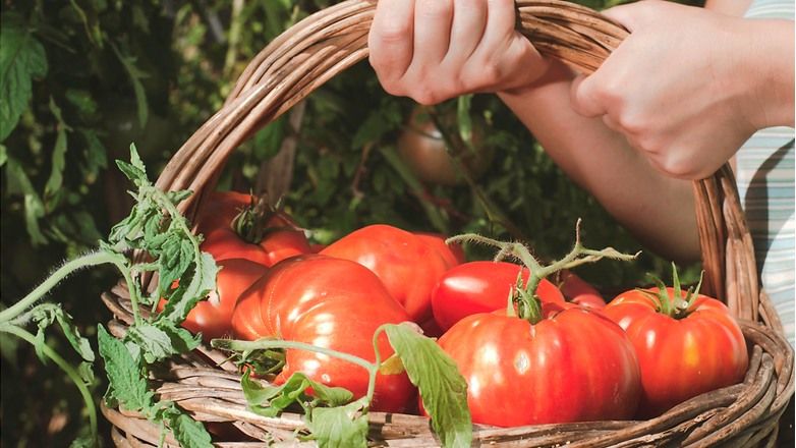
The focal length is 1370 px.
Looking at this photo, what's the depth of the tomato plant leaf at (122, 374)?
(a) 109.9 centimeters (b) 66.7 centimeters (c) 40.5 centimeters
b
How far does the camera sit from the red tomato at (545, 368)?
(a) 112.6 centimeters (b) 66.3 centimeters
b
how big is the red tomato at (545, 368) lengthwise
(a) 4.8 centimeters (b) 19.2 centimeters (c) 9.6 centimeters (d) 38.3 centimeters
c
